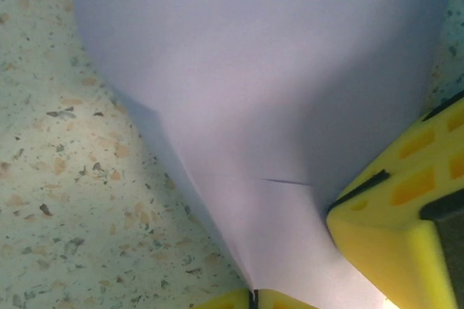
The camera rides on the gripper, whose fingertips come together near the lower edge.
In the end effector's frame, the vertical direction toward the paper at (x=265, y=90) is up.
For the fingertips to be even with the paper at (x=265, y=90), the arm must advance 2.7 centimetres.
